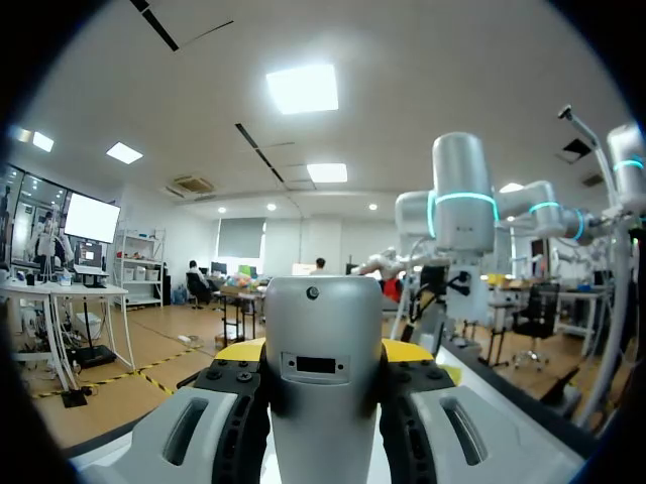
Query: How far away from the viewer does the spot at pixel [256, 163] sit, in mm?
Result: roughly 3022 millimetres
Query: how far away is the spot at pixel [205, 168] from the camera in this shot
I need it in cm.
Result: roughly 297.0 centimetres
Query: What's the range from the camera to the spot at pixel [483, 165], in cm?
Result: roughly 24.2 centimetres
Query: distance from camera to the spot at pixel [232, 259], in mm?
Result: roughly 4993 millimetres
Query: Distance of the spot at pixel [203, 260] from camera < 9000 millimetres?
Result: yes
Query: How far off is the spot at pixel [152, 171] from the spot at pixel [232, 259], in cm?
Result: roughly 293.2 centimetres
